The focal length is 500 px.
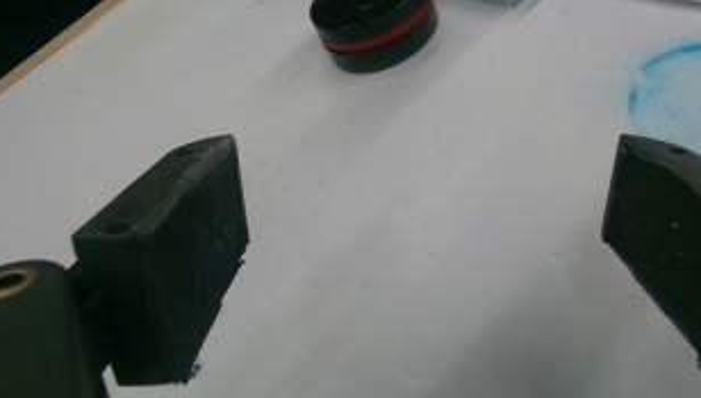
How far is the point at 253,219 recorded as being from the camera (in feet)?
0.622

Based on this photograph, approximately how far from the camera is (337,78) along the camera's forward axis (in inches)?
8.67

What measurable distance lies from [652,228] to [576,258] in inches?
1.73

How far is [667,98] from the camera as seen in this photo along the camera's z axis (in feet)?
0.472

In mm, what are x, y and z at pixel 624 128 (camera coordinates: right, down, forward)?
(85, -22, 145)

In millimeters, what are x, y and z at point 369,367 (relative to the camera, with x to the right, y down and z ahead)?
(6, 46, 136)

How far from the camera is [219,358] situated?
0.159 metres

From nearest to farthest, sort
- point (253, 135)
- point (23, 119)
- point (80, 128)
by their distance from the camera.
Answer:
point (253, 135), point (80, 128), point (23, 119)

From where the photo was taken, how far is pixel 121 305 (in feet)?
0.246

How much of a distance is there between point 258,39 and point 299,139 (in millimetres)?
94

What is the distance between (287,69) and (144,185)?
16.5 cm

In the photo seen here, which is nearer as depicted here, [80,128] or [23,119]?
[80,128]

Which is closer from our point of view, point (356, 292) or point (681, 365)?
point (681, 365)

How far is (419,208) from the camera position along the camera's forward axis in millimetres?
160

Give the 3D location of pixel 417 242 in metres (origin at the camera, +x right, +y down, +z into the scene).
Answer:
(0.021, 0.013, 0.153)

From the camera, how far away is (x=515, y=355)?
4.76 inches

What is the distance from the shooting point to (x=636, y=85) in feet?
0.498

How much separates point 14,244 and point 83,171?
4.4cm

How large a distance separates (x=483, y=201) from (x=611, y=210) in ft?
0.176

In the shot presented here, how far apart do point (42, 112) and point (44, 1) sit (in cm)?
138.6

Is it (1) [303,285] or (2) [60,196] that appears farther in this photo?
(2) [60,196]

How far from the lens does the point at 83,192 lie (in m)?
0.250

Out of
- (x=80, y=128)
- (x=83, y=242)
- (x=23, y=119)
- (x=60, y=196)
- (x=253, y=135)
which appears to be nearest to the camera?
(x=83, y=242)
